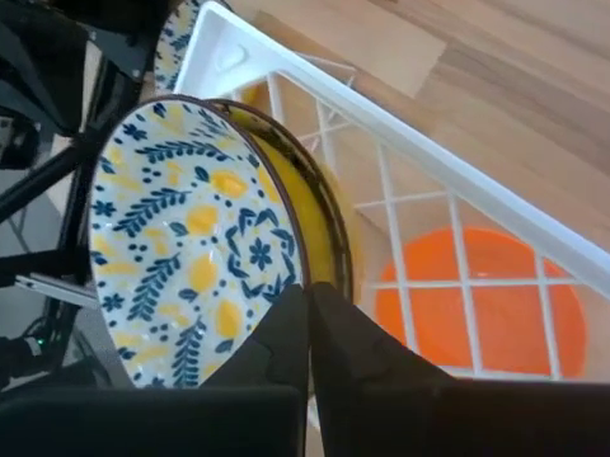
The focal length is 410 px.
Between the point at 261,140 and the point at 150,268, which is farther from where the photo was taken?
the point at 150,268

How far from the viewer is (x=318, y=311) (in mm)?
88

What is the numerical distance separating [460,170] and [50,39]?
247mm

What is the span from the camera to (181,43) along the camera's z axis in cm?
38.1

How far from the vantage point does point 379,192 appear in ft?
1.08

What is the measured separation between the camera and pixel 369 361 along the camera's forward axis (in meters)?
0.07

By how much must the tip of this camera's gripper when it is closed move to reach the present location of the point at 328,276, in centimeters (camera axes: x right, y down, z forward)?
(0.6, -0.6, 1.0)

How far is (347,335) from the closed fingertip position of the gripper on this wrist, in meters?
0.04

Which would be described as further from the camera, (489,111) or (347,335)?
(489,111)

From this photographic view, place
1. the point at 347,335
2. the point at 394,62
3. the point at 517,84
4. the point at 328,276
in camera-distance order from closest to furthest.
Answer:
the point at 347,335, the point at 328,276, the point at 517,84, the point at 394,62

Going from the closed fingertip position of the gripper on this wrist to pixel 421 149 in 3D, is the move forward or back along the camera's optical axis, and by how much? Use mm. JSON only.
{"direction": "forward", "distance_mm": 46}

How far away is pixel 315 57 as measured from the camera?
348mm

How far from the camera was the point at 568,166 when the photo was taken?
0.858 feet

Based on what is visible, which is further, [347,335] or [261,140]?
[261,140]

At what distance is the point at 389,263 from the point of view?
33.2cm

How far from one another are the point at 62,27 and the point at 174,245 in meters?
0.18

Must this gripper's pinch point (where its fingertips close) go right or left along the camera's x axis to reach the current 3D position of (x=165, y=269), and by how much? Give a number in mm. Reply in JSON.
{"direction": "left", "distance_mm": 60}

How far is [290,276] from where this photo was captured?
147mm

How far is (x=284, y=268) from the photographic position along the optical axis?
148 millimetres

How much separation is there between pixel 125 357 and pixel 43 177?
1.320 feet

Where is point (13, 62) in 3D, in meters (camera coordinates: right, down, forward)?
(-0.171, -0.098, 0.226)

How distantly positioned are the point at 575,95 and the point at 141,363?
10.90 inches

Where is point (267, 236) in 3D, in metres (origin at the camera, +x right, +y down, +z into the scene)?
(-0.014, 0.003, 0.151)

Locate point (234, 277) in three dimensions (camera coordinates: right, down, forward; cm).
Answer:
(-2.9, 2.0, 16.3)

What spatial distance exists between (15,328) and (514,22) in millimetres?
816

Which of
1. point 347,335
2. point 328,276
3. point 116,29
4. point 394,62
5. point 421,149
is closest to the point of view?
point 347,335

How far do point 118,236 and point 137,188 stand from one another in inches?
0.91
